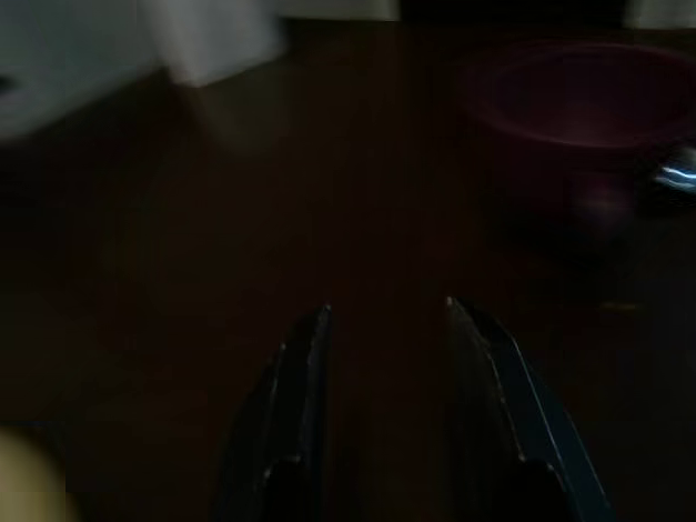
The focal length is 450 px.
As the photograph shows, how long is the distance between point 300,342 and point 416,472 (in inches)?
3.17

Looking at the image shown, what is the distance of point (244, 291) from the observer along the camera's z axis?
0.23 m

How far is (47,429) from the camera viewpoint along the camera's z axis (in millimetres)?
192

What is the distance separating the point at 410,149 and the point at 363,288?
135mm

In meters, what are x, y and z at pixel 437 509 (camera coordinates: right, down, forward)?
(0.027, 0.074, 0.135)

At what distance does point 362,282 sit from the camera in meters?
0.22

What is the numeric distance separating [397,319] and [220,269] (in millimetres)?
107

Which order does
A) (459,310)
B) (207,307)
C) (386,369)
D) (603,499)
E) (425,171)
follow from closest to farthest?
(603,499) → (459,310) → (386,369) → (207,307) → (425,171)

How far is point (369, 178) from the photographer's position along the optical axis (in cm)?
29.4

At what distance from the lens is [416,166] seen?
29.5cm

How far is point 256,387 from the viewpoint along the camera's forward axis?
0.268 ft

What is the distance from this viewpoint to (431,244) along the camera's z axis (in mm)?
233

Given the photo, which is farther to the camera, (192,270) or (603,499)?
(192,270)

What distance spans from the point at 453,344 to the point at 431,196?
0.18 metres

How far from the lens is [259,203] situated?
296 mm

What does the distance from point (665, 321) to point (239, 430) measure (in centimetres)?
17.5

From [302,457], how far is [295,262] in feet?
0.59

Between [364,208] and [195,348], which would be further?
[364,208]

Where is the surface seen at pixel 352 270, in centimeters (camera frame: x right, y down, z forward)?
(0.2, 0.5, 23.0)

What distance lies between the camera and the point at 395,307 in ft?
0.68

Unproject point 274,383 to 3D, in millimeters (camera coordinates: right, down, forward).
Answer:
(-13, 21, 79)

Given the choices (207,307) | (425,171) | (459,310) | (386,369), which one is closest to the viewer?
(459,310)

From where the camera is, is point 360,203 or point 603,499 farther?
point 360,203
